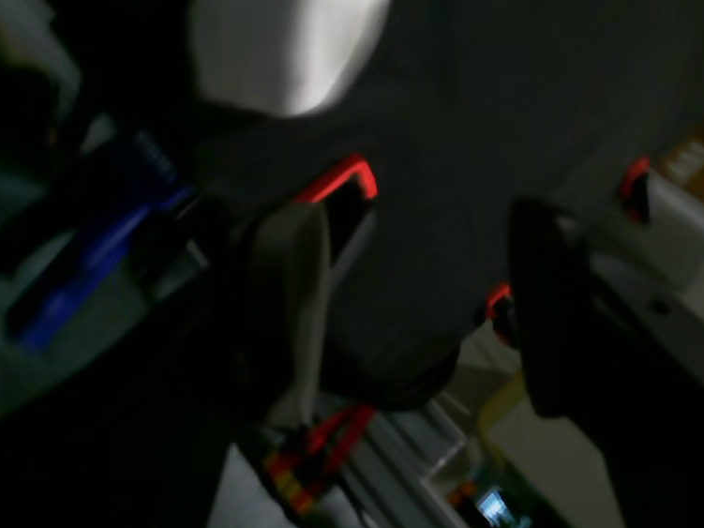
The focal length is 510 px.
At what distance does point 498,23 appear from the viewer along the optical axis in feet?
0.796

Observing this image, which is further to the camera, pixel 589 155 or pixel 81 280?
pixel 589 155

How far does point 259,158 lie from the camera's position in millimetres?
206

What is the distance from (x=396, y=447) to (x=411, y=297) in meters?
0.220

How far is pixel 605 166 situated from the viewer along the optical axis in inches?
18.68

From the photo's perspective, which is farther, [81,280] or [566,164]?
[566,164]

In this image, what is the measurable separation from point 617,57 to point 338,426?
0.431 m

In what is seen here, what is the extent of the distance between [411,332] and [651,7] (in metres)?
0.306

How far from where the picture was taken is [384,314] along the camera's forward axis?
386mm

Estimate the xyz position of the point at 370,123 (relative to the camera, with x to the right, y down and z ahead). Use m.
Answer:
(0.009, -0.065, 0.235)

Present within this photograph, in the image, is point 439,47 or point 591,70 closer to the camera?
point 439,47

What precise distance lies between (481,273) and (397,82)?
0.264 m

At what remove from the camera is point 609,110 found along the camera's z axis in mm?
398

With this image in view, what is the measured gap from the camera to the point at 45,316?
9.67 inches

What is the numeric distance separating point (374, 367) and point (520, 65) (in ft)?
0.884

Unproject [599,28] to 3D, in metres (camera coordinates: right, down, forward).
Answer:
(0.158, -0.150, 0.305)

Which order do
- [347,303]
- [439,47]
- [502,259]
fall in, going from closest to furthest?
1. [439,47]
2. [347,303]
3. [502,259]

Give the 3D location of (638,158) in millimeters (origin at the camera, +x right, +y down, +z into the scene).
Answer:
(315, -116, 527)

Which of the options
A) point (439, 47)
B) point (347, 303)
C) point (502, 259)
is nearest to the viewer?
point (439, 47)

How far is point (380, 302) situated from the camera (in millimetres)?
367

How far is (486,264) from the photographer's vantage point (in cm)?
45.0

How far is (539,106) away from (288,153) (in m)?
0.197

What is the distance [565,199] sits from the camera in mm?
465
